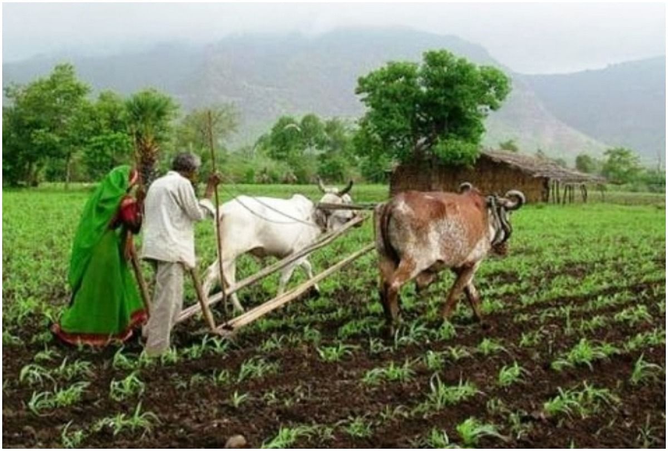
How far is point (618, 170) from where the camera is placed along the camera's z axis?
6184 centimetres

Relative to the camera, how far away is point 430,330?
26.2 feet

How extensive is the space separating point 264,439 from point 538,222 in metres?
19.6

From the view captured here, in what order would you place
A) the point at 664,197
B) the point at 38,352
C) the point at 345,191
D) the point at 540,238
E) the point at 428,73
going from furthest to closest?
the point at 664,197 > the point at 428,73 > the point at 540,238 > the point at 345,191 > the point at 38,352

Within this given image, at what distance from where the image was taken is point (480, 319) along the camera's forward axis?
853 centimetres

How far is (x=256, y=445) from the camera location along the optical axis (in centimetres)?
509

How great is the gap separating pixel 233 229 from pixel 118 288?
195 centimetres

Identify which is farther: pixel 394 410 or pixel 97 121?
pixel 97 121

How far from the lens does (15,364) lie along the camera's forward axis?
691 centimetres

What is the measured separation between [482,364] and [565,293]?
13.0 ft

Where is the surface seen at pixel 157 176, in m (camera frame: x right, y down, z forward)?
(-1.51, -0.42, 7.79)

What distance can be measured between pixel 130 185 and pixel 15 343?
1665 millimetres

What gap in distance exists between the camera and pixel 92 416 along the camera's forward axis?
5617mm

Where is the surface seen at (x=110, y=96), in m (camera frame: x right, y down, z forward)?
(-13.04, -7.55, 53.22)

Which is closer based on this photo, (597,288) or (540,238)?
(597,288)

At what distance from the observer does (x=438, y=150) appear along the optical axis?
1398 inches

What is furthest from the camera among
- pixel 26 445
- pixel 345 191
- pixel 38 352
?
pixel 345 191

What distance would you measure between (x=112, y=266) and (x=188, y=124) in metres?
40.4

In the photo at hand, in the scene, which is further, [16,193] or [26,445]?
[16,193]

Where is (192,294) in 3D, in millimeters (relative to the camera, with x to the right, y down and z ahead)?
(-1567, 770, 10125)

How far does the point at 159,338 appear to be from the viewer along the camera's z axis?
7.03m

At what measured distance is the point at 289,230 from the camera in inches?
377

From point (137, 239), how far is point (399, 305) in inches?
281
